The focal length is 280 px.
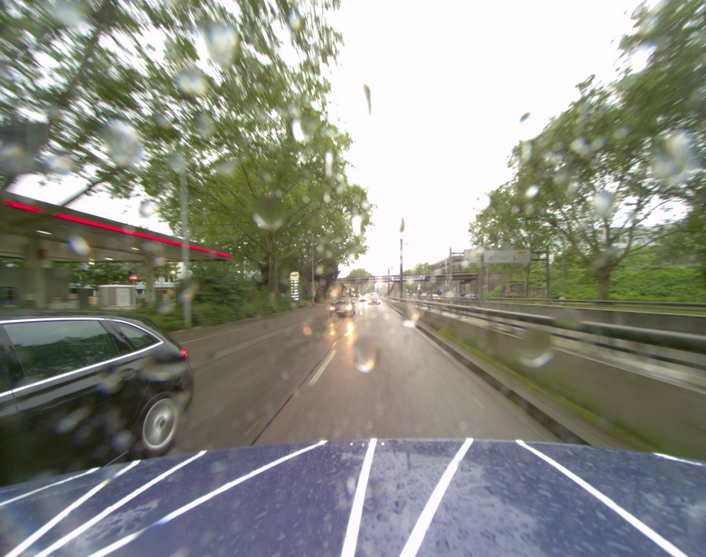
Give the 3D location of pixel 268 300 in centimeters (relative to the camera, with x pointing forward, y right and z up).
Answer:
(2600, -736, -201)

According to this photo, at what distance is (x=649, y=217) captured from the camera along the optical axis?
30.2 m

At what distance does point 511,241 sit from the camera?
148 feet

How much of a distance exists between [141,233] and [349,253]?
33.1m

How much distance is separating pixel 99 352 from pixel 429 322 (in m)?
11.1

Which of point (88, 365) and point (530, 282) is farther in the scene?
point (530, 282)

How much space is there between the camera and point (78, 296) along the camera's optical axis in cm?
1976

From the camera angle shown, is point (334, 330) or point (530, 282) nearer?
point (334, 330)

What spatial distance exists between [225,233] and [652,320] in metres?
39.7

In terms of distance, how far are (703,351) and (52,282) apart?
32334 mm

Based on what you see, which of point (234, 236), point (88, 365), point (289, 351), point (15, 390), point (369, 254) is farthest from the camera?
point (369, 254)

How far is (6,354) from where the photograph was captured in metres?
1.99

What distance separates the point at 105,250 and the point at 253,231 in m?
12.7

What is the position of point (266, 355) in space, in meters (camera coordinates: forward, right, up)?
(8.52, -2.54, -2.30)

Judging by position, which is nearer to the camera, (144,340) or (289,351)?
(144,340)

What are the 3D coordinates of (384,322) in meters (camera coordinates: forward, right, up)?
(16.16, 1.89, -2.55)

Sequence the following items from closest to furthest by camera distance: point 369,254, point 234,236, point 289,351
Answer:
point 289,351
point 234,236
point 369,254

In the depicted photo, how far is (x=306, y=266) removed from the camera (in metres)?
57.2

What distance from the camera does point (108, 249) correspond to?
2190cm

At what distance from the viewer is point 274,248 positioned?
26.1m

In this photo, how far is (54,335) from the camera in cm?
237

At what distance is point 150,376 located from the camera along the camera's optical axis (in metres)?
2.93

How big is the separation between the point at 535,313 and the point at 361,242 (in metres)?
36.3
